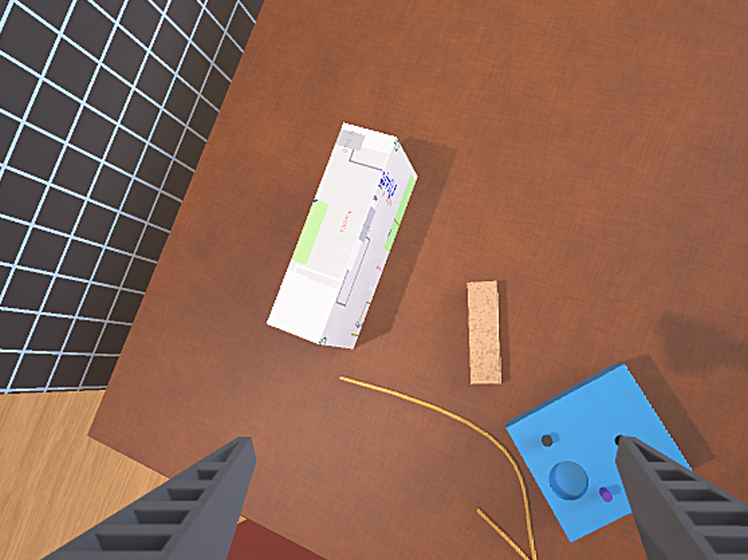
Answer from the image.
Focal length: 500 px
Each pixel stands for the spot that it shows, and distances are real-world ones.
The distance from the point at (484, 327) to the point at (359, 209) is 15.2 cm.
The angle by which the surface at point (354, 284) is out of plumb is 0 deg.
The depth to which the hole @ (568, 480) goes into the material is 1.1 cm.
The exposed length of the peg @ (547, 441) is 1.1 cm.
